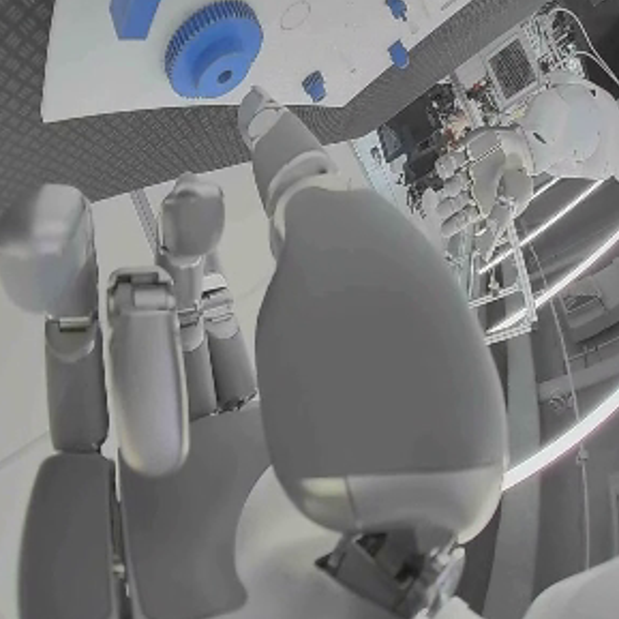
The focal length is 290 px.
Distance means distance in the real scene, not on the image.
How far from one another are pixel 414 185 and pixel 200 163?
1.77 metres

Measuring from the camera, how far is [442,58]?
0.43m

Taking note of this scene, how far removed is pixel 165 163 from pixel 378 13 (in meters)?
0.24

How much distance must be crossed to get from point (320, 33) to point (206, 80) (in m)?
0.11

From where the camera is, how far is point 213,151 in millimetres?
303

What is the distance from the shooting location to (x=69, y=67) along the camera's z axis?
0.09m

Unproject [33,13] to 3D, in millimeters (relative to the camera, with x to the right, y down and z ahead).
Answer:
(-110, -91, 53)

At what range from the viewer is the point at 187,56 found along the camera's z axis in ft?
0.39

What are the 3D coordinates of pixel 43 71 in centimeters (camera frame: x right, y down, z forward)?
(-12.9, -8.8, 8.0)

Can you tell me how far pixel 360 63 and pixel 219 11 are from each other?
22.9cm

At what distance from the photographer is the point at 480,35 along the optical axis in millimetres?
404

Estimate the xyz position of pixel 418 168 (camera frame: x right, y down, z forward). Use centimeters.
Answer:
(74.6, -71.8, 176.4)

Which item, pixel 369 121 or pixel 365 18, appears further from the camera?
pixel 369 121

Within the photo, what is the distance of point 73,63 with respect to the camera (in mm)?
84

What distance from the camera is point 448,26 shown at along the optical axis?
30.8cm

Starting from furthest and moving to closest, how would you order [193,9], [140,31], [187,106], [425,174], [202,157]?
[425,174]
[202,157]
[187,106]
[193,9]
[140,31]

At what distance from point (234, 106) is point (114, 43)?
0.506ft

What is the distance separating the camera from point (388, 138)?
181.3 centimetres

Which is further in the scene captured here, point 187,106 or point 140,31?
point 187,106

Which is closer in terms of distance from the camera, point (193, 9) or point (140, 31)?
point (140, 31)

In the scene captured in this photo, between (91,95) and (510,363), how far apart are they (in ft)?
12.21

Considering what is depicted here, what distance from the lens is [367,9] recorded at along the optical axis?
184mm

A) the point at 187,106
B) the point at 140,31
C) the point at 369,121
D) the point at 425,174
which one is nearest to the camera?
the point at 140,31
